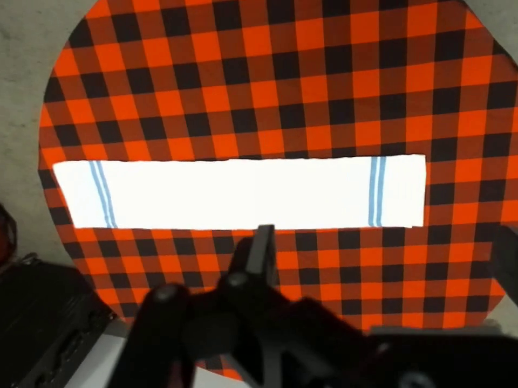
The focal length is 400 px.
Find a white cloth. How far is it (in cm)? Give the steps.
Position in the image: (242, 194)
Edges: (64, 197), (424, 190)
Apparent size = √((424 - 64)² + (197 - 190)²) = 360 px
Actual size ≈ 67.0 cm
Depth = focal length × actual size / apparent size = 400 × 67.0 / 360 = 74.4 cm
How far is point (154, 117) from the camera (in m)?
0.67
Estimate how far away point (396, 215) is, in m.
0.71
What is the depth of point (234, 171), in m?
0.70
